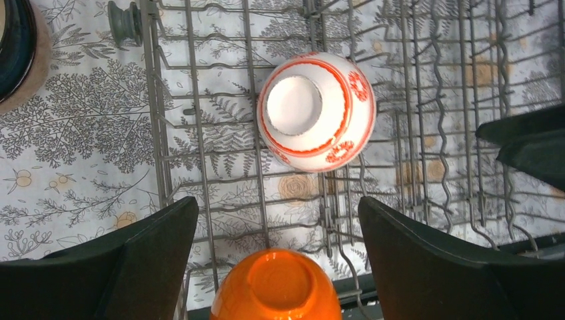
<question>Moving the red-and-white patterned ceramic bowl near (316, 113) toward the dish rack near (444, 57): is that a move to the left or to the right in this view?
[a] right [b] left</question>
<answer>a</answer>
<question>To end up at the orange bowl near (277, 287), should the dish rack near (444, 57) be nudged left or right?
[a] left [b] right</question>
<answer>a</answer>
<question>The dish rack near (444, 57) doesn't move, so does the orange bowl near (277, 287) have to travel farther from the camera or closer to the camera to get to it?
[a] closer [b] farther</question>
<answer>b</answer>
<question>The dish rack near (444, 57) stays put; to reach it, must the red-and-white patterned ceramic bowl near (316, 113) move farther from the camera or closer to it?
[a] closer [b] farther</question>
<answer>b</answer>
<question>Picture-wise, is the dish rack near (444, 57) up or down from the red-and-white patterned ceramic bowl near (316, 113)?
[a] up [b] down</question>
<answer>a</answer>
